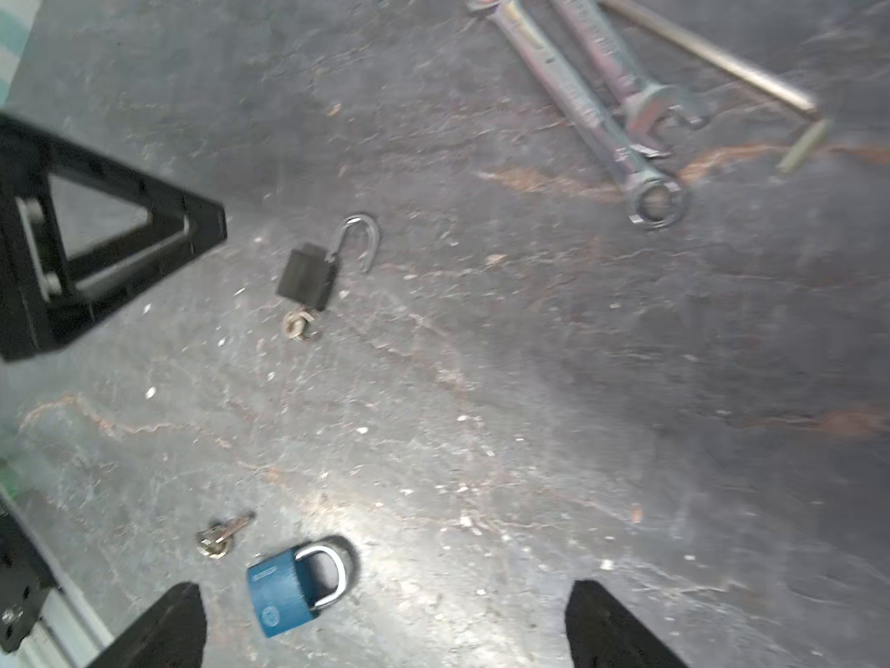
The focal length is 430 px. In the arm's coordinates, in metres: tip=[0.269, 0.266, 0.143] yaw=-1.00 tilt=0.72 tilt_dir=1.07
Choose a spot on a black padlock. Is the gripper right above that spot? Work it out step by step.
Black padlock: pixel (307, 277)
Going straight down, the gripper lands at: (485, 515)
Error right in the picture ~ -0.101 m
Error up in the picture ~ 0.127 m
Picture right, in the arm's axes = (cos(yaw), sin(yaw)) = (cos(-1.00), sin(-1.00)) = (0.540, -0.841)
Picture up, in the arm's axes = (-sin(yaw), cos(yaw)) = (0.841, 0.540)
Move = error right * picture right + error up * picture up = -0.101 * (0.540, -0.841) + 0.127 * (0.841, 0.540) = (0.052, 0.154) m
Target = tip + move = (0.269, 0.266) + (0.052, 0.154) = (0.321, 0.420) m
Distance to move = sqrt(0.052**2 + 0.154**2) = 0.163 m
Lined up (within 0.02 m)? 0.163 >= 0.02, so no
